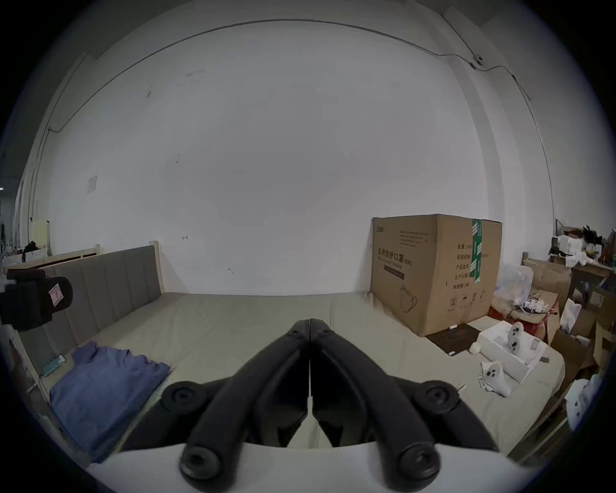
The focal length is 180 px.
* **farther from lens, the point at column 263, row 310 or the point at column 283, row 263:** the point at column 283, row 263
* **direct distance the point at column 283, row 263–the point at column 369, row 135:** 105.2 cm
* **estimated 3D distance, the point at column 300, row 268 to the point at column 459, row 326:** 95.6 cm
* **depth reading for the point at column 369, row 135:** 106.7 cm
